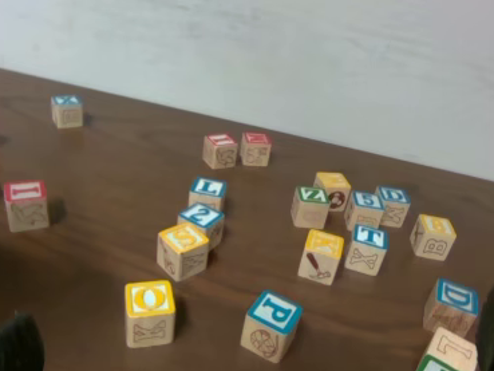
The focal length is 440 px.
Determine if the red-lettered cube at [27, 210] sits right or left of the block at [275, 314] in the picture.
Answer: Left.
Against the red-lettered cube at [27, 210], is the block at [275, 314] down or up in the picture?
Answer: Down.
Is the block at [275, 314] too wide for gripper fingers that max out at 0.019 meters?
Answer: Yes.
